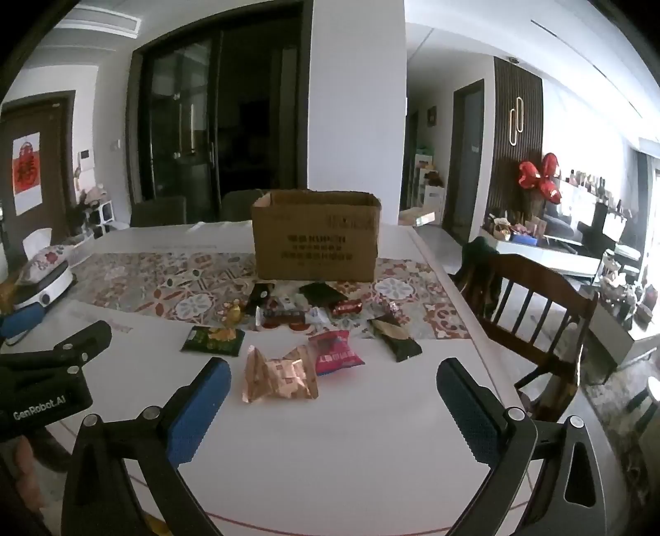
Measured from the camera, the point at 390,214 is 1.61 m away.
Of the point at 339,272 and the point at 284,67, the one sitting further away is the point at 284,67.
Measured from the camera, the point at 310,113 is 1.29 m away.
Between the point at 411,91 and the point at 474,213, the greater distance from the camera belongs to the point at 411,91.
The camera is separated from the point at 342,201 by 0.55 m.
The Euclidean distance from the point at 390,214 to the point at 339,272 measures 1.26 m.
